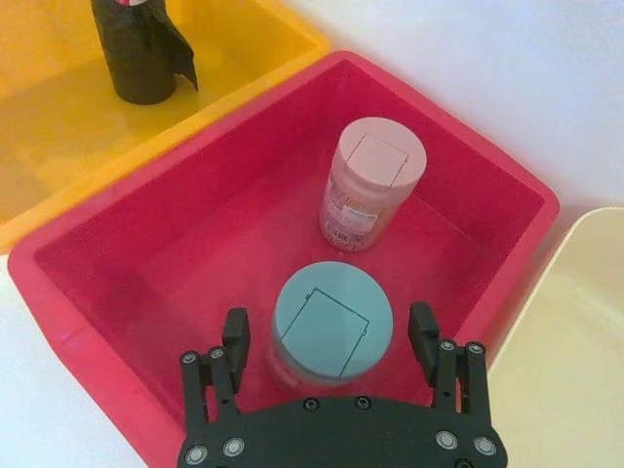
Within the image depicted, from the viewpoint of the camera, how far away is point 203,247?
252 millimetres

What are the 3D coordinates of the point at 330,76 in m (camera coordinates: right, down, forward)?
(0.011, -0.109, 0.264)

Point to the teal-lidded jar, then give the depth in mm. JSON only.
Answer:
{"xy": [331, 324], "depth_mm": 155}

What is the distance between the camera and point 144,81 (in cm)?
28.3

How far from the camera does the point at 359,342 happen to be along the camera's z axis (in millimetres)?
154

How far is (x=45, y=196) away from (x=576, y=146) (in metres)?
0.346

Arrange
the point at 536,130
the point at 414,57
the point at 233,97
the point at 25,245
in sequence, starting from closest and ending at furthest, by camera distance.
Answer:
the point at 25,245 → the point at 233,97 → the point at 536,130 → the point at 414,57

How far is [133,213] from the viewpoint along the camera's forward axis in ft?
0.649

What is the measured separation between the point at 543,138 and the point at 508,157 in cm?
3.0

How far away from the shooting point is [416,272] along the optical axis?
268 millimetres

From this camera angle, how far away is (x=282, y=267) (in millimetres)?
255

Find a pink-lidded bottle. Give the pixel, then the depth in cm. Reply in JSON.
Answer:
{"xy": [370, 180], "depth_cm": 19.9}

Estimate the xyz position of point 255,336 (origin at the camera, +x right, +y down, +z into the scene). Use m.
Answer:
(-0.035, 0.062, 0.232)

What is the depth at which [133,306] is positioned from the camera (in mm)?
228

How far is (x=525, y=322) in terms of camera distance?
0.265 metres

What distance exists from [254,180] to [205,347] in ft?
0.394

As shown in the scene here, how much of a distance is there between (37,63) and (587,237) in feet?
1.342

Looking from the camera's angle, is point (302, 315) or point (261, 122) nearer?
point (302, 315)

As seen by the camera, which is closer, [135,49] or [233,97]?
[233,97]
